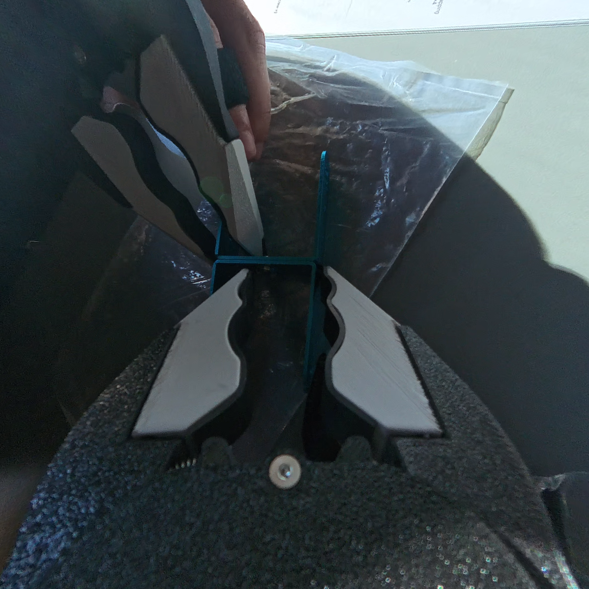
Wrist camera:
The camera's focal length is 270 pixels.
| estimated depth of the printed sheet at (420, 0) | 0.167 metres |
| the bag at (403, 130) z distance from camera | 0.158 metres |
| closer to camera (the point at (475, 570) vs the point at (97, 252)) | the point at (475, 570) |
| range to the point at (150, 285) | 0.196 metres |
| real distance the bag at (403, 130) to the printed sheet at (420, 0) | 0.085 metres |
| the point at (414, 0) distance from viewpoint | 0.169 metres |
| the point at (495, 404) depth (from camera) | 0.123 metres |
| estimated 3D distance, the point at (97, 252) to the point at (45, 72) | 0.133 metres |
